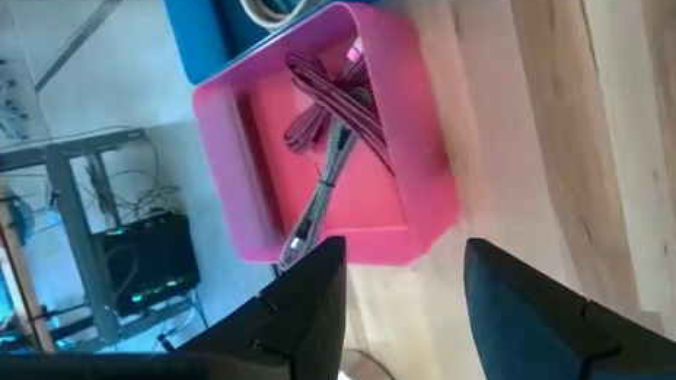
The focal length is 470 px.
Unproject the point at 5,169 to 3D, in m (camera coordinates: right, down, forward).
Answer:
(-1.778, -0.110, 2.605)

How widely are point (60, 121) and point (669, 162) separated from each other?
469.6 cm

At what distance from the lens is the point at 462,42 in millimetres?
322

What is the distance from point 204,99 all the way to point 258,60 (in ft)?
0.371

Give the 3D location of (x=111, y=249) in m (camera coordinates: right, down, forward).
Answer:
(-1.202, 0.317, 2.573)

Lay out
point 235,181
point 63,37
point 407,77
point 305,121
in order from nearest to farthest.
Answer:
point 407,77 → point 305,121 → point 235,181 → point 63,37

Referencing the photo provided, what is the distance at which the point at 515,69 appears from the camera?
0.980 ft

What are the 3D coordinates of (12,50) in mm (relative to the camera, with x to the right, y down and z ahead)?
(-3056, -1317, 4564)

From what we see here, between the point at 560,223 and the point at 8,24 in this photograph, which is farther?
the point at 8,24

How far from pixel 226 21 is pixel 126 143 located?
107.70 inches

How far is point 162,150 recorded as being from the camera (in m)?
2.809

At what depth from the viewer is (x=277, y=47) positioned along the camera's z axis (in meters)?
0.379

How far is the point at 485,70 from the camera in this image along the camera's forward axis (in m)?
0.314

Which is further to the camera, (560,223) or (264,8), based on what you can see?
(264,8)

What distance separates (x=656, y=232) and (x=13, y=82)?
551.8 centimetres

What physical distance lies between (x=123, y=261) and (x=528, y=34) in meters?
2.692

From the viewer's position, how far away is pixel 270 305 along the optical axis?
0.073m

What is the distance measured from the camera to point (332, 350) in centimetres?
9.1

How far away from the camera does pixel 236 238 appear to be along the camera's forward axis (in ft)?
1.671

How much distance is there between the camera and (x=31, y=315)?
104.83 inches

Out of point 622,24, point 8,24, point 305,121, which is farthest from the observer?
point 8,24

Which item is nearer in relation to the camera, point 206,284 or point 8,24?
point 206,284

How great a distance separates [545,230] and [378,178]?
152 millimetres
